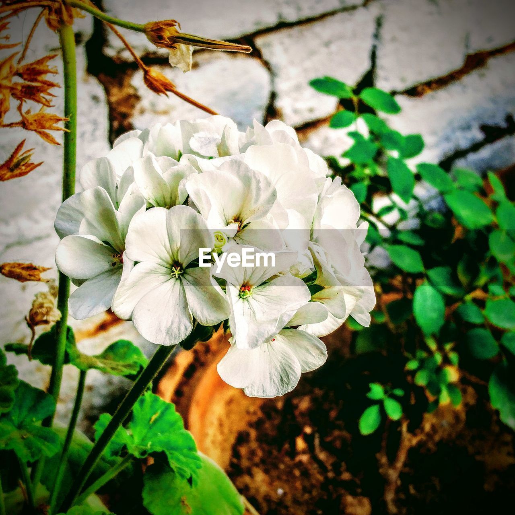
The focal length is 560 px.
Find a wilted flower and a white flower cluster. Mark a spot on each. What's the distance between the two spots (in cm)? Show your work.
Wilted flower: at (184, 42), depth ≈ 18.5 cm
White flower cluster: at (220, 216), depth ≈ 17.5 cm
Difference in the image plane ≈ 6.0 cm
Depth difference = 18.5 - 17.5 = 1.0 cm
Distance = √(difference in the image plane² + depth difference²) = √(6.0² + 1.0²) = 6.1 cm
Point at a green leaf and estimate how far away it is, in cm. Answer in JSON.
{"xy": [155, 434], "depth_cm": 25.2}
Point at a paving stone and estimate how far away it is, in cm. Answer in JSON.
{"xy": [209, 89], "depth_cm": 38.5}
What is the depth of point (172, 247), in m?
0.173
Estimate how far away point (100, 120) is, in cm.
35.8
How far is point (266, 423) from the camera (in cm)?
35.8
